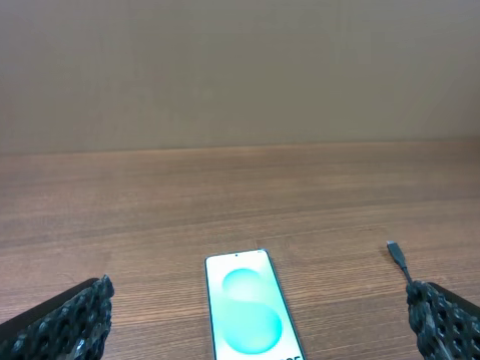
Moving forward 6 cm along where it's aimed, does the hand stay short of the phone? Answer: yes
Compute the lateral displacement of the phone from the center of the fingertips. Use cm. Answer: left: 1.3 cm
